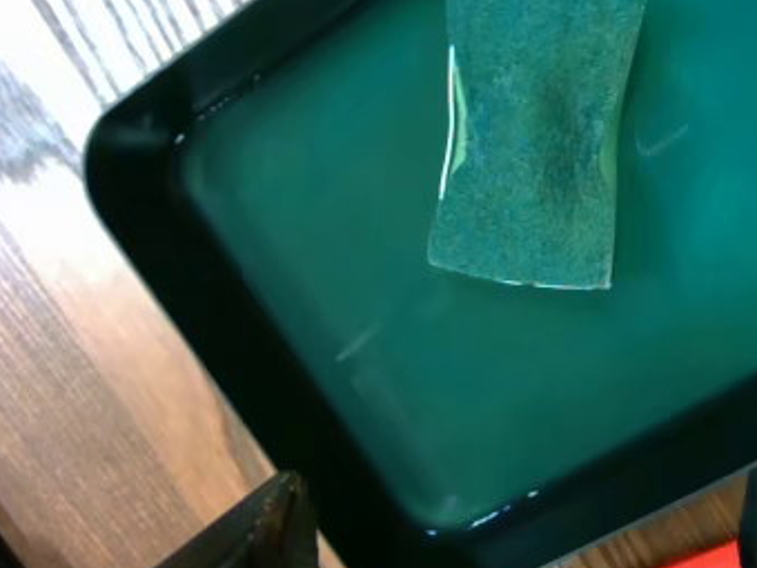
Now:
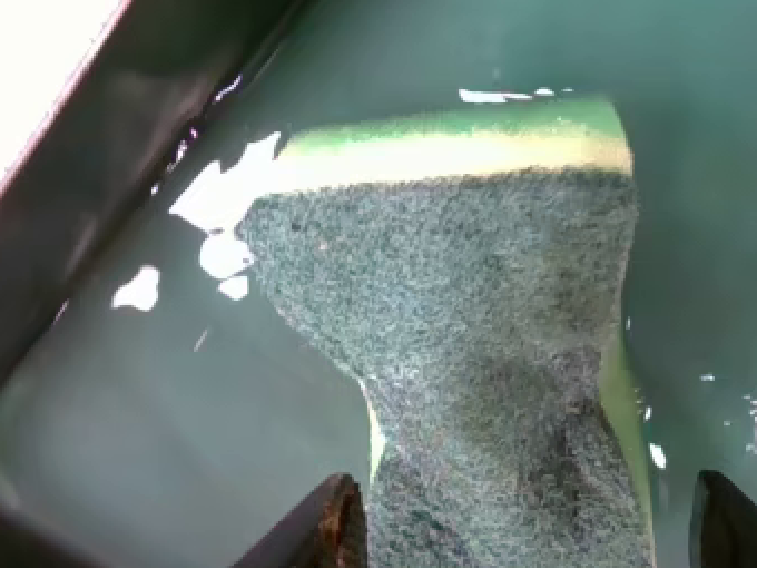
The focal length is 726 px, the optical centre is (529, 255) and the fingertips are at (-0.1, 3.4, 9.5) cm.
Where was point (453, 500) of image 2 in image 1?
[506, 174]
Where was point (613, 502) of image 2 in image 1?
[593, 211]
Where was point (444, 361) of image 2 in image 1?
[526, 73]
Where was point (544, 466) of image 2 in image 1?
[558, 176]
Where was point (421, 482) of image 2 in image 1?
[499, 155]
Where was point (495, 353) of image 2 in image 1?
[553, 84]
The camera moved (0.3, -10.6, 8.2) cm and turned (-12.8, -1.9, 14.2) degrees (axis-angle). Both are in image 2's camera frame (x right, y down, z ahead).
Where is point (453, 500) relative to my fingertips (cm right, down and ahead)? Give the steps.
In image 1: (506, 174)
Lens distortion: small
With the camera's turn undone = (506, 174) rotated by (12.8, 1.9, -14.2) degrees = (489, 10)
Parallax in y = 10 - 500 = -490 px
Pixels from centre = 10 - 255 = -245 px
Depth = (focal length × move down - pixels from centre × move ahead) / parallax = (726 × (-10.6) - (-245) × 8.2) / (-490) = (-7695.6 - (-2009)) / (-490) = -5686.6 / (-490) = 11.6 cm
Right of the camera = (x - centre x) × depth / focal length = (453 - 529) × 11.6 / 726 = -1.2 cm
Down from the camera = (y - centre y) × depth / focal length = (500 - 255) × 11.6 / 726 = 3.9 cm
Offset = (right, down, depth) - fingertips = (-1.2, 3.9, 11.6) - (-0.1, 3.4, 9.5) = (-1.1, 0.5, 2.1) cm
Is that point where the fingertips would close? no
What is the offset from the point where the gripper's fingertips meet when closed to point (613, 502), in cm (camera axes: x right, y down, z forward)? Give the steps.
In image 1: (593, 211)
Lens distortion: small
With the camera's turn undone = (593, 211) rotated by (12.8, 1.9, -14.2) degrees = (586, 26)
Parallax in y = 26 - 502 = -476 px
Pixels from centre = 26 - 255 = -229 px
Depth = (focal length × move down - pixels from centre × move ahead) / parallax = (726 × (-10.6) - (-229) × 8.2) / (-476) = (-7695.6 - (-1877.8)) / (-476) = -5817.8 / (-476) = 12.2 cm
Right of the camera = (x - centre x) × depth / focal length = (613 - 529) × 12.2 / 726 = 1.4 cm
Down from the camera = (y - centre y) × depth / focal length = (502 - 255) × 12.2 / 726 = 4.2 cm
Offset = (right, down, depth) - fingertips = (1.4, 4.2, 12.2) - (-0.1, 3.4, 9.5) = (1.5, 0.8, 2.7) cm
Is that point where the fingertips would close? no
